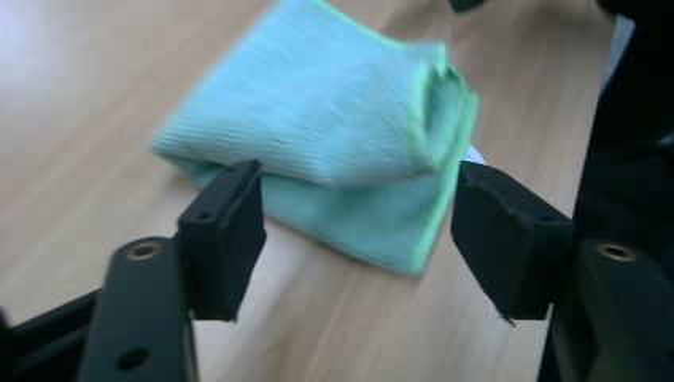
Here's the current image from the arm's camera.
**Can you tell how far the surface at x=315, y=102 is from the camera (millimeters)?**
142 millimetres.

**Can you tell how far the surface at x=220, y=358 is from the camera (millimeters)?**
131 millimetres.

**Can you tell how far the surface at x=466, y=296 is from the camera (millimeters)?**
156 millimetres.

**Can you tell how far the surface at x=307, y=253 is from the camera (millimeters)?**
154 millimetres.

**Can you tell how far the surface at x=271, y=214 is from the camera (millimeters)?**
158 millimetres.

**Can you tell how far the surface at x=528, y=271 is from the camera (millimeters)?**
75 millimetres.

